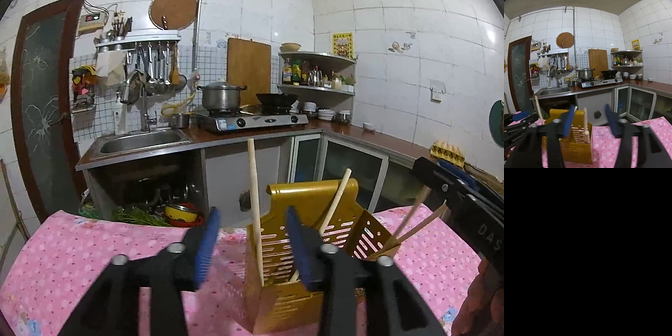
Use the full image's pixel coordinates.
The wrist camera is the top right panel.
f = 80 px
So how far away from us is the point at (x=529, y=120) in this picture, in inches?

About 4.8 inches.

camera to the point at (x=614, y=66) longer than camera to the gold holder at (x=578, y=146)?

Yep.

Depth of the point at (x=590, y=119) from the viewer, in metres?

About 1.180 metres.

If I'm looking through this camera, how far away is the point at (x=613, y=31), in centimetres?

About 166.8 centimetres.

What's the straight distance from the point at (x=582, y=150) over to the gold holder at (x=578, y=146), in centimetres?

About 2.1 centimetres.

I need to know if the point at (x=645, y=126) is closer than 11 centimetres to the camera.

Yep.

